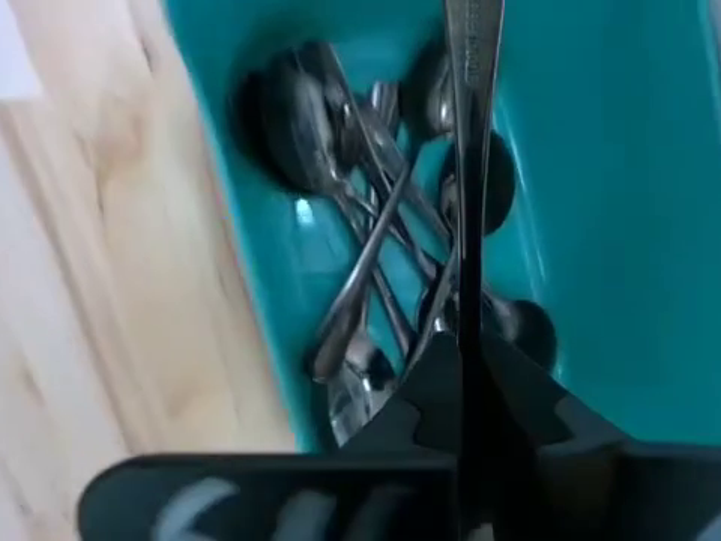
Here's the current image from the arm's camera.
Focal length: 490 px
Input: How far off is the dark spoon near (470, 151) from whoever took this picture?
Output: 3.5 inches
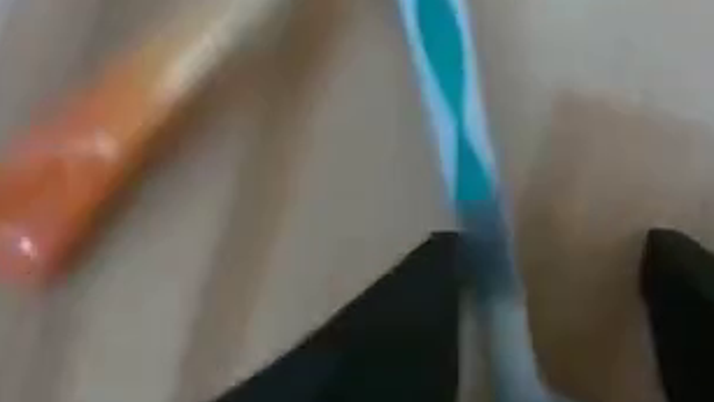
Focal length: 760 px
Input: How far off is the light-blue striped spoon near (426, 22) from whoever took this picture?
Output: 3.6 inches
